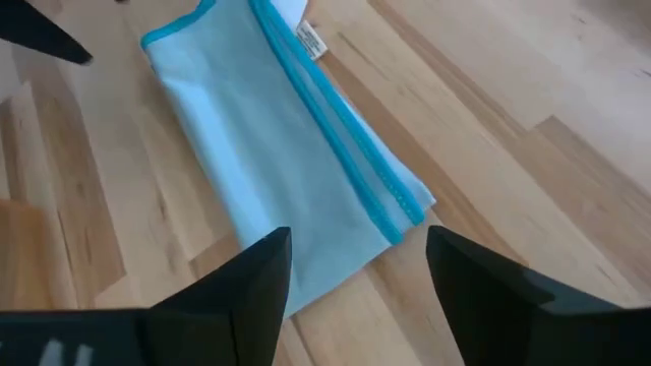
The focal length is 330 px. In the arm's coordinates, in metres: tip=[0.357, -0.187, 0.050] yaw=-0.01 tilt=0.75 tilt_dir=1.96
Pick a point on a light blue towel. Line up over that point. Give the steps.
Light blue towel: pixel (306, 174)
Where the gripper would land: (393, 259)
Error right in the picture ≈ -0.044 m
Error up in the picture ≈ 0.048 m
Picture right, in the arm's axes = (cos(yaw), sin(yaw)) = (cos(-0.01), sin(-0.01)) = (1.000, -0.010)
Picture up, in the arm's axes = (-sin(yaw), cos(yaw)) = (0.010, 1.000)
Move = error right × picture right + error up × picture up = -0.044 × (1.000, -0.010) + 0.048 × (0.010, 1.000) = (-0.044, 0.048) m
Goal = tip + move = (0.357, -0.187) + (-0.044, 0.048) = (0.313, -0.139) m
Distance to move = √((-0.044)² + 0.048²) = 0.065 m
Lined up to begin with (within 0.02 m)? 0.065 ≥ 0.02, so no
